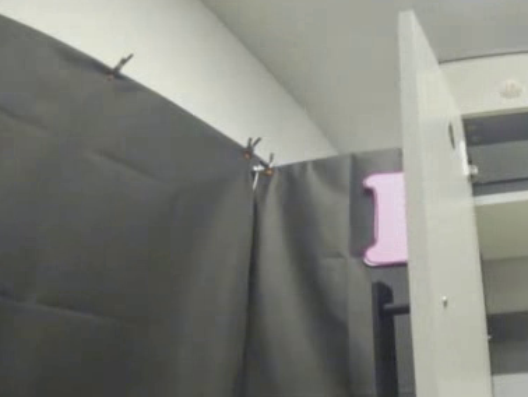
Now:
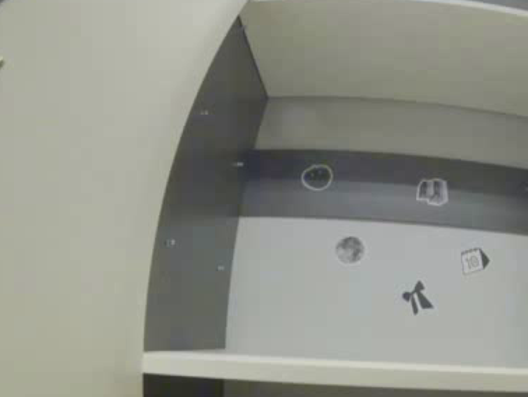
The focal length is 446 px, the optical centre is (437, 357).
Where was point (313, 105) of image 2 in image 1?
[525, 266]
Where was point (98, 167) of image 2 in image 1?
out of view
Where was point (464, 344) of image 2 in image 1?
out of view
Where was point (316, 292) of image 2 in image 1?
out of view
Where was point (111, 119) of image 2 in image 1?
out of view
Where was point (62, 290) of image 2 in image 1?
out of view
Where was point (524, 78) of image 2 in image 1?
out of view
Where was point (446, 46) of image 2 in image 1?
out of view
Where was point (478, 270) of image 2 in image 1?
out of view
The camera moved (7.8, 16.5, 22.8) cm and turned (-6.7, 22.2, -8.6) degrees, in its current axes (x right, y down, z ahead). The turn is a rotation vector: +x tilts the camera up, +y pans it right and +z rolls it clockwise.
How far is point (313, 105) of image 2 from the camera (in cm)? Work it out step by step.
In image 1: (525, 266)
Lens distortion: too large to triangulate
Estimated depth: about 58.8 cm
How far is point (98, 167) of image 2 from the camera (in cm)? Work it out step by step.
In image 1: out of view, so can't triangulate
Estimated depth: about 19.6 cm
